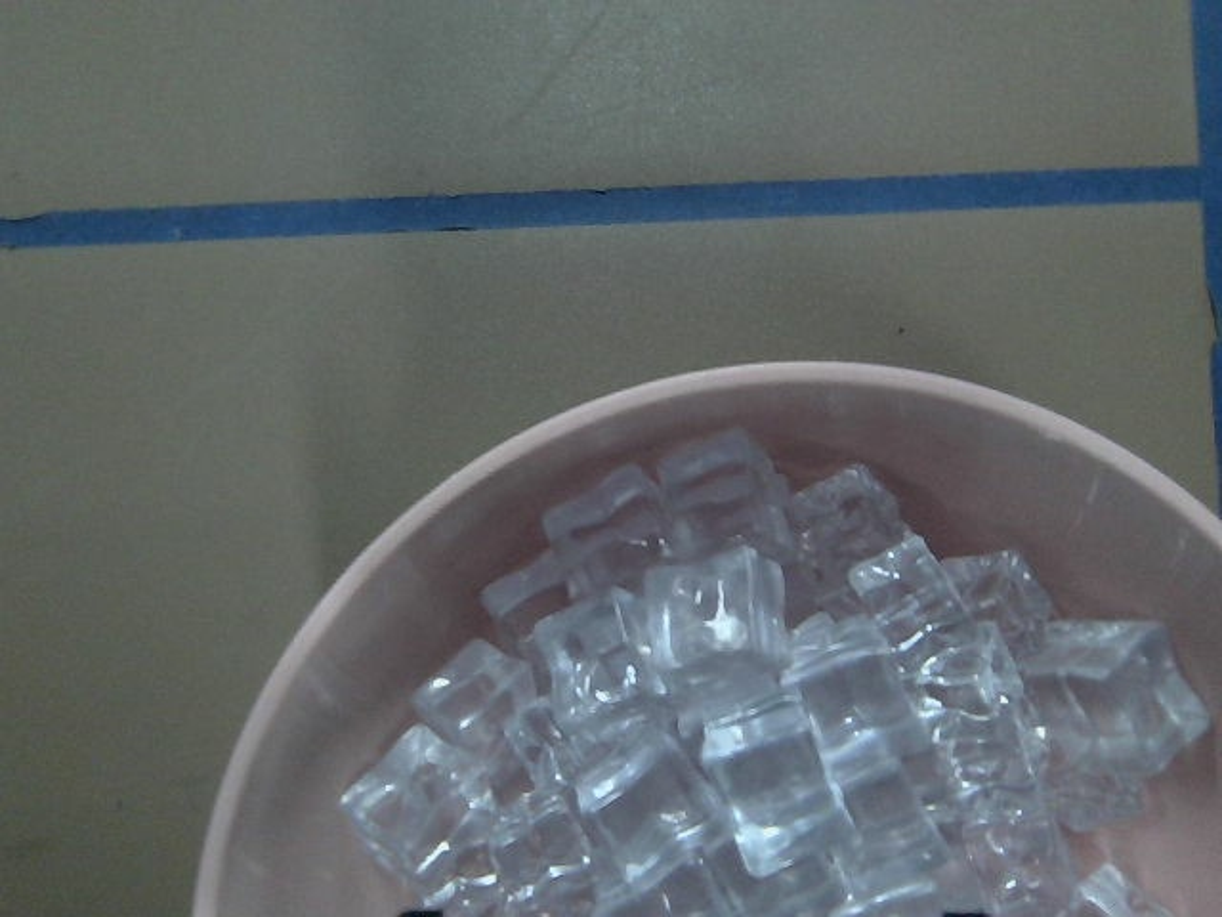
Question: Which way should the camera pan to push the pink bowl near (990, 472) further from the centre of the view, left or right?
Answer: left

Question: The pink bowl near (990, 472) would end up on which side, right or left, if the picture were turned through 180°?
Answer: left

